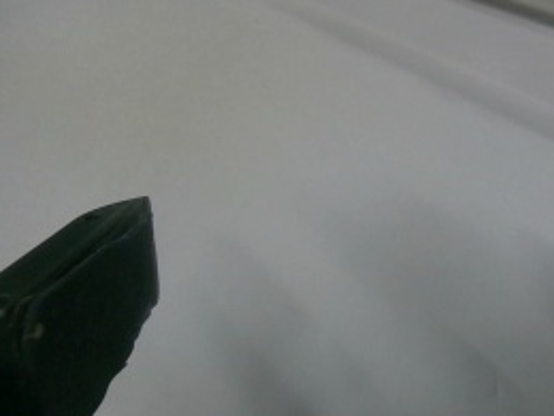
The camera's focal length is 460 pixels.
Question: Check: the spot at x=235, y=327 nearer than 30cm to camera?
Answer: yes

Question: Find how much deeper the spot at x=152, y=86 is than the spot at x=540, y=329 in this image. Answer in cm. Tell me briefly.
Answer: 11.3cm behind.

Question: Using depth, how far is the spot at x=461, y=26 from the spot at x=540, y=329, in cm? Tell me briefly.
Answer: Roughly 15.7cm.

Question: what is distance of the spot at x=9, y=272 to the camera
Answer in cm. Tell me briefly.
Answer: It's 6.9cm away.

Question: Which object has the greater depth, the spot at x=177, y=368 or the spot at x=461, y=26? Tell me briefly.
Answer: The spot at x=461, y=26 lies farther out.

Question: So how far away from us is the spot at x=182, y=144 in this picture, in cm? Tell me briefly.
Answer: It's roughly 20.3cm from the lens.

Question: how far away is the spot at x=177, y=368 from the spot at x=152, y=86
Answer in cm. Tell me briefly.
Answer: About 14.6cm apart.

